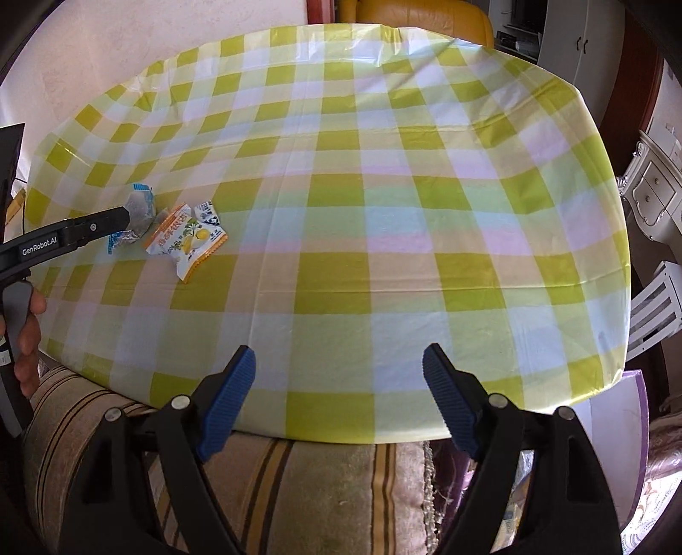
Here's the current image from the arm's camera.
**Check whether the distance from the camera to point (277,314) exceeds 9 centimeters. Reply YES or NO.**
YES

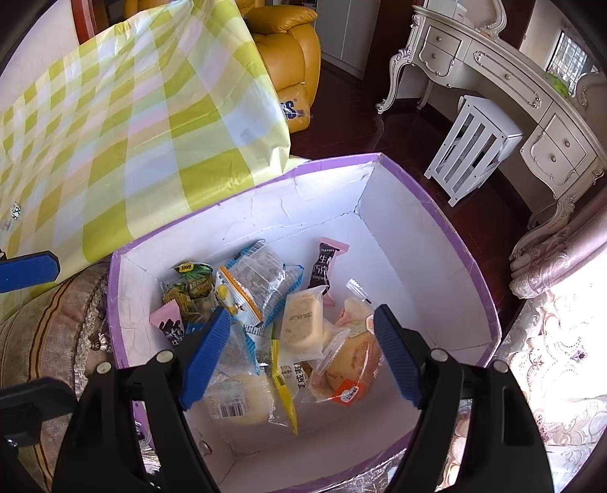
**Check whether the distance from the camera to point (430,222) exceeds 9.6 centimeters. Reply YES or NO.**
YES

